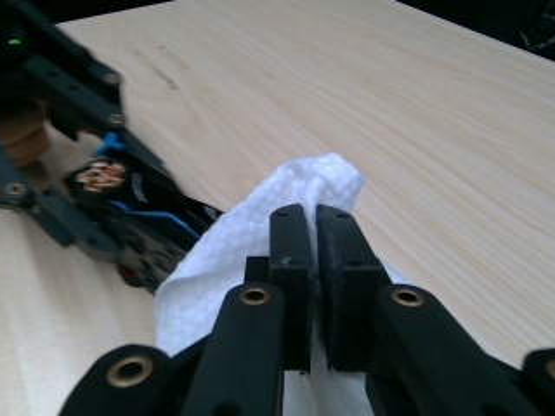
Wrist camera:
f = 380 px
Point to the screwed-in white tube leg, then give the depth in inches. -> Screwed-in white tube leg not visible.
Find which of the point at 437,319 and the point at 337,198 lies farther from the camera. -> The point at 337,198.
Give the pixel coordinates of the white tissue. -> 250,241
